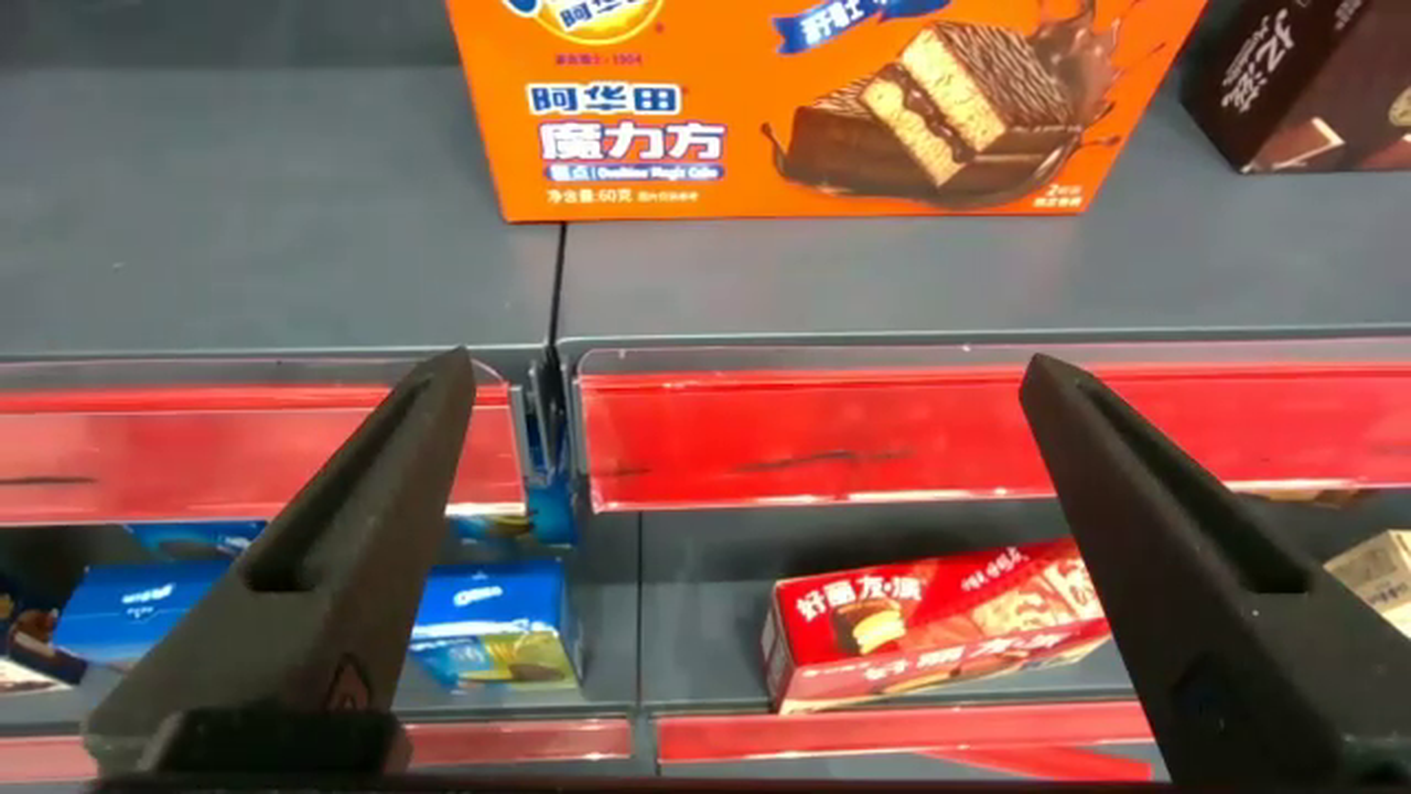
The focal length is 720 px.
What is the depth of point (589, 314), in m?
0.195
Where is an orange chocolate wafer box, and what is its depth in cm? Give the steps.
Pixel: (816, 100)
Endpoints: (475, 111), (1143, 111)
Size in pixels = 1143 − 475 = 668 px
Real size ≈ 17.6 cm
Depth = focal length × real size ÷ size in pixels = 720 × 17.6 ÷ 668 = 19.0 cm
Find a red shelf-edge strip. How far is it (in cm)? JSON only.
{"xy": [882, 431], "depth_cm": 19.6}
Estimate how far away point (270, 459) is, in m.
0.194
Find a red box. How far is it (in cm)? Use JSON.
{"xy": [949, 618], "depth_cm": 45.2}
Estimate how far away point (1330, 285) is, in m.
0.204
